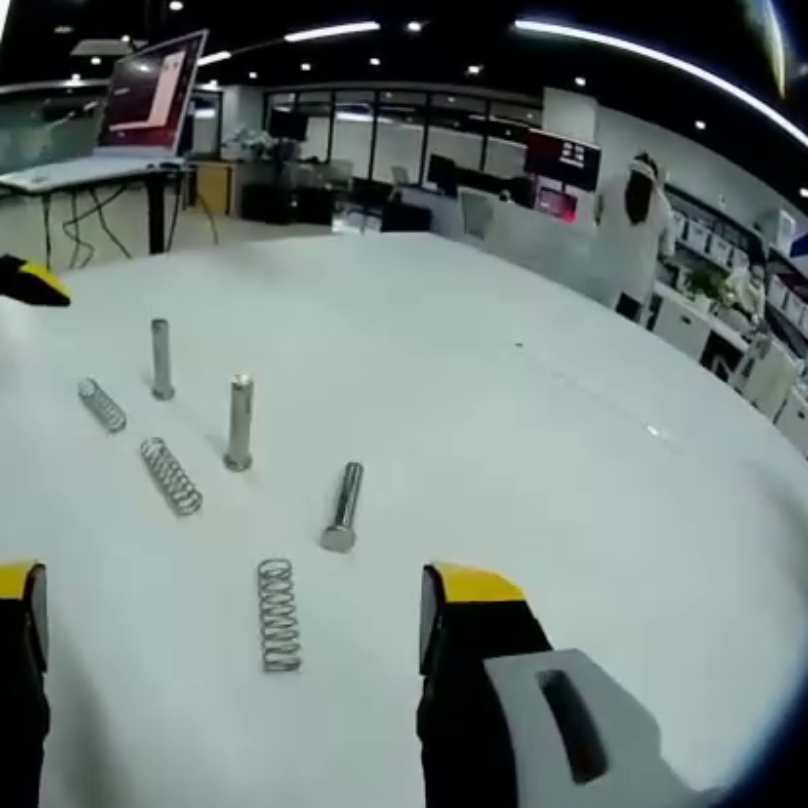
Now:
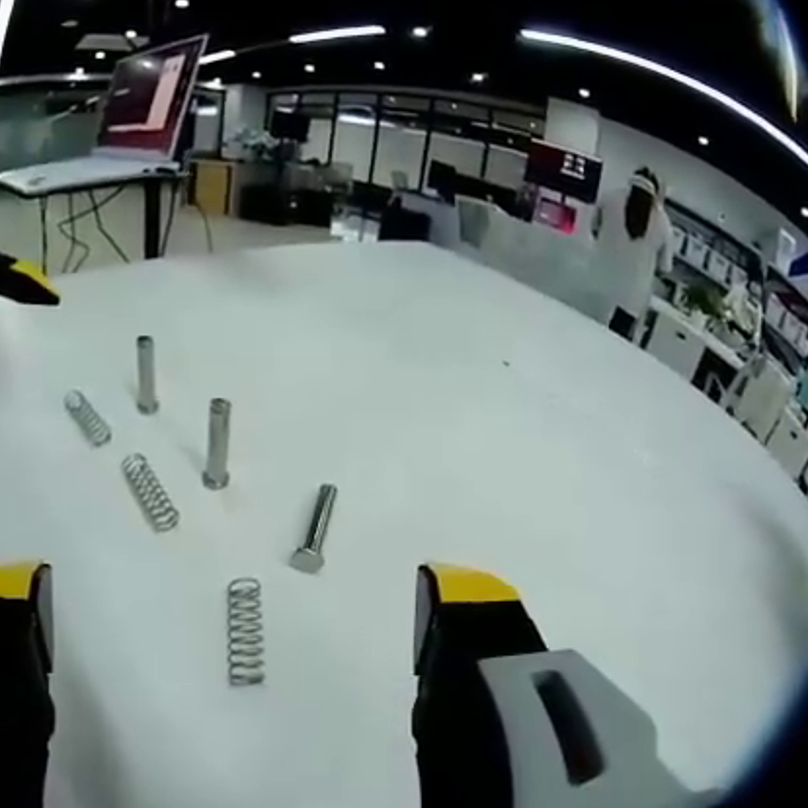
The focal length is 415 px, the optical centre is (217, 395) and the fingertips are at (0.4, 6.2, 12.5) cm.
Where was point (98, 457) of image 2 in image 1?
[114, 443]
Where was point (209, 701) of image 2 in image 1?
[236, 690]
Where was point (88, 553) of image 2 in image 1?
[105, 540]
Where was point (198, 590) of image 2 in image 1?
[224, 573]
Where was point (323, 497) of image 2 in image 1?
[350, 475]
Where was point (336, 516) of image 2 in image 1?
[363, 493]
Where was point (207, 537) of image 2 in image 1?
[232, 519]
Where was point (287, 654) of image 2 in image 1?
[320, 637]
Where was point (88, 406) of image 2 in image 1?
[102, 394]
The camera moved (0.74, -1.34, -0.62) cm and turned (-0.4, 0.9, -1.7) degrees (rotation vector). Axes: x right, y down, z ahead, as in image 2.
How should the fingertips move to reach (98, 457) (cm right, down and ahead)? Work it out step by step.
Match in image 1: (114, 443)
Lens distortion: small
Without the rotation = (114, 443) rotated by (0.4, -0.9, 1.7) degrees = (106, 437)
Parallax in y = 437 − 457 = -20 px
Pixels from centre = 437 − 395 = 42 px
Depth = (focal length × move down − pixels from centre × move ahead) / parallax = (415 × (-1.34) − 42 × (-0.62)) / (-20) = (-556.1 − (-26.04)) / (-20) = -530.06 / (-20) = 26.5 cm
Right of the camera ≈ -7.9 cm
Down from the camera ≈ 4.1 cm
From the fingertips = (right, down, depth) − fingertips = (-7.9, 4.1, 26.5) − (0.4, 6.2, 12.5) = (-8.3, -2.1, 14.0) cm
Would the fingertips close on that exact spot? no
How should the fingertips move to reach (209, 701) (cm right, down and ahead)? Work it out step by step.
Match in image 1: (236, 690)
Lens distortion: too large to triangulate
Depth ≈ 13.8 cm
Right of the camera ≈ -0.3 cm
Down from the camera ≈ 12.8 cm
From the fingertips = (right, down, depth) − fingertips = (-0.3, 12.8, 13.8) − (0.4, 6.2, 12.5) = (-0.7, 6.6, 1.3) cm
Would the fingertips close on that exact spot? no
